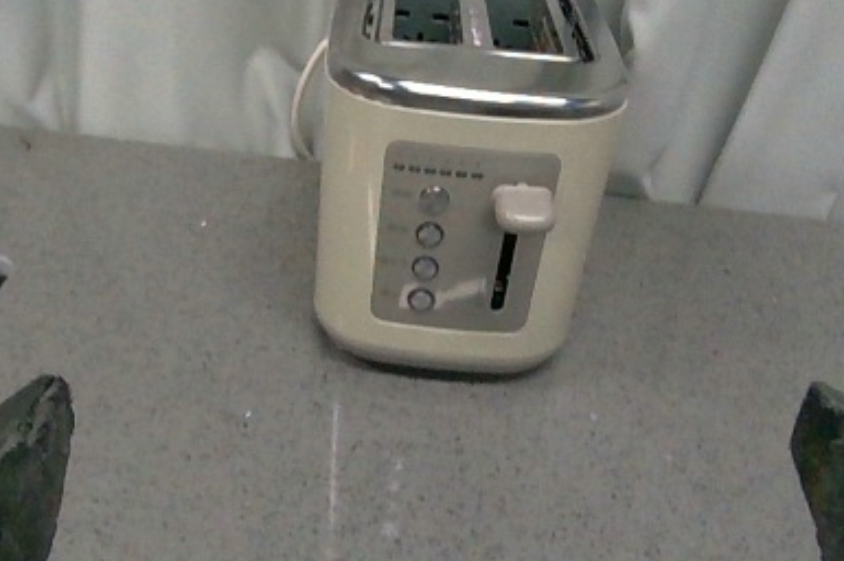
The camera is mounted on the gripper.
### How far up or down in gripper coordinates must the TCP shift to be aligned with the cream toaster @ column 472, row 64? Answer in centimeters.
Down: 6.8 cm

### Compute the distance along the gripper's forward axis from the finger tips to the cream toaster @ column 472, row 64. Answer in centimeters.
Approximately 32.6 cm

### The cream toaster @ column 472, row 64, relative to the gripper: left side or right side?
Right

